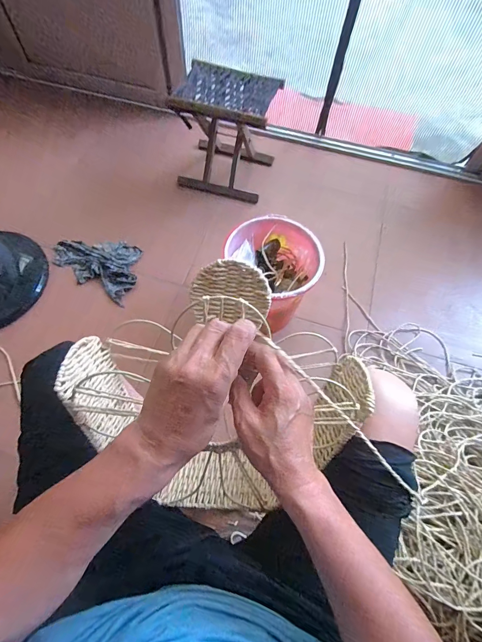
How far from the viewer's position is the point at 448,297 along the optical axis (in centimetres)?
110.3

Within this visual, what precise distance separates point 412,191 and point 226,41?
1.523 metres

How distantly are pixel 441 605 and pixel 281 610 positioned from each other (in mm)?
421

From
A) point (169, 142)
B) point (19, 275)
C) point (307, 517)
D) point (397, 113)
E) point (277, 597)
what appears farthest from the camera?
point (397, 113)

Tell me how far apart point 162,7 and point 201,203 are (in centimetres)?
68.1

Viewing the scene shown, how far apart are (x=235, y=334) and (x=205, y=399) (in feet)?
0.205

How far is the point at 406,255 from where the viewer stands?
124.2 centimetres

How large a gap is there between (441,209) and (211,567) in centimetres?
141.2

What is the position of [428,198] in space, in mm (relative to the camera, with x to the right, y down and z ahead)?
(745, -486, 1310)

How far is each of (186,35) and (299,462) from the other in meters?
2.472

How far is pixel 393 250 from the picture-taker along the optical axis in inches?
49.52

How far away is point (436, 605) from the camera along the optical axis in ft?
2.040

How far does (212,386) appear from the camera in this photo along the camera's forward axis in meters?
0.281

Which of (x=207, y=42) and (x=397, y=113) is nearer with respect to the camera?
(x=397, y=113)

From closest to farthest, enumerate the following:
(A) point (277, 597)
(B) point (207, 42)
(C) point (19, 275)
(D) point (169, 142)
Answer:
1. (A) point (277, 597)
2. (C) point (19, 275)
3. (D) point (169, 142)
4. (B) point (207, 42)

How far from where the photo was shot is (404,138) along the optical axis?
175.7 cm

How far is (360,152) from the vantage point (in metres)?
1.321

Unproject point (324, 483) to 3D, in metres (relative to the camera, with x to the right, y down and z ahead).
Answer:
(0.086, 0.167, 0.339)

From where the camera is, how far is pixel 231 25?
2057mm

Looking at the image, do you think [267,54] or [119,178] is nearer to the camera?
[119,178]

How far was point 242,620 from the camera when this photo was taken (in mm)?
345

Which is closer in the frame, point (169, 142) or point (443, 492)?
point (443, 492)

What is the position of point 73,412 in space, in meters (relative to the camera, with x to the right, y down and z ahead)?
(-0.204, 0.111, 0.403)
